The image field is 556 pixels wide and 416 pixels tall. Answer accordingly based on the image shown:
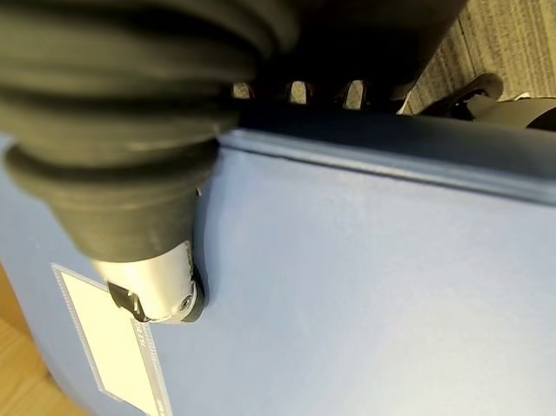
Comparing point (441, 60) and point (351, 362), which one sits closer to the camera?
point (351, 362)

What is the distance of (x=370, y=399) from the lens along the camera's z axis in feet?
0.286

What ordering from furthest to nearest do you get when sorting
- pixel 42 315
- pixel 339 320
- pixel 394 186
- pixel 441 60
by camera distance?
pixel 441 60, pixel 42 315, pixel 339 320, pixel 394 186

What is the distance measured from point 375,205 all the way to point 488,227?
0.021 metres

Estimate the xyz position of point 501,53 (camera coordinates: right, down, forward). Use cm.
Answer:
(40.0, -27.7, 51.9)

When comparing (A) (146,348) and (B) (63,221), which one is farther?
(A) (146,348)

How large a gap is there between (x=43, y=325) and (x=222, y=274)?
0.171 meters

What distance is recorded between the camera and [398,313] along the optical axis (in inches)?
2.81

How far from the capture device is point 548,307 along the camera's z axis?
5.8 cm

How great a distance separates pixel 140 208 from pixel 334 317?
61 millimetres

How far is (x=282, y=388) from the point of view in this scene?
10.4cm

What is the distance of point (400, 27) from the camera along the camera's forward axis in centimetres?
7.1

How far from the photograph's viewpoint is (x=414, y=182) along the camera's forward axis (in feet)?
0.191

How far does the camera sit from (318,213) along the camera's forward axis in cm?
6.9

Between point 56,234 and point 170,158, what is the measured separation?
0.094 m

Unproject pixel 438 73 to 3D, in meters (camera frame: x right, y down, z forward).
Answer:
(0.304, -0.256, 0.552)

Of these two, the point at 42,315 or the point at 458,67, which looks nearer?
the point at 42,315

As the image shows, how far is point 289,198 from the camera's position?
7.0 cm

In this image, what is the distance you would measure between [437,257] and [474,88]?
0.630 meters

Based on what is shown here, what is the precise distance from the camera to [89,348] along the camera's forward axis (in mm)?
152

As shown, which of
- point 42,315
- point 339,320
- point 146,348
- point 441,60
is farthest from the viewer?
point 441,60

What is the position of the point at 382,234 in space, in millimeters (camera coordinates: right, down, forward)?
(24, 6, 65)

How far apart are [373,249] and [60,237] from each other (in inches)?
5.12
